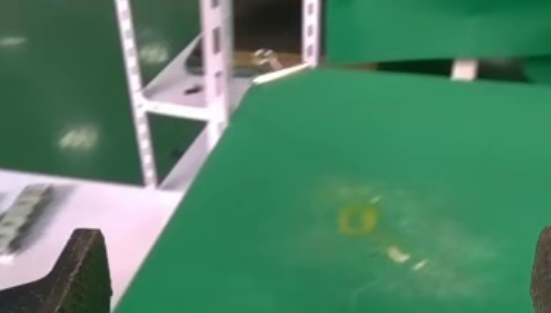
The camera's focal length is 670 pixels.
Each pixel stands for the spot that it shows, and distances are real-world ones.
Give me the direct distance from the spot at (303, 116) to the spot at (385, 188). 14.9 cm.
What's the camera depth reading for the spot at (385, 188)? 61.2 cm.
If you measured straight from the spot at (382, 215) to the spot at (360, 119) with a ruler, what would you get? 16.1 cm.
